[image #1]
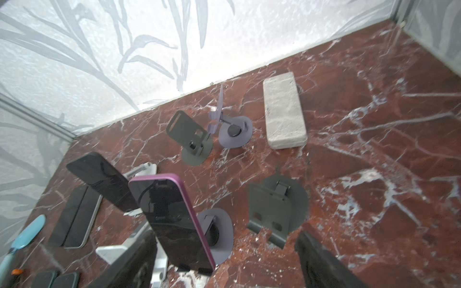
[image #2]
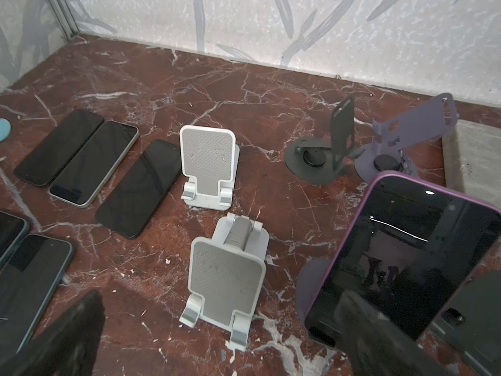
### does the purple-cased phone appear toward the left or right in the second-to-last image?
left

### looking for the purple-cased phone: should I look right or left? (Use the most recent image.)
right

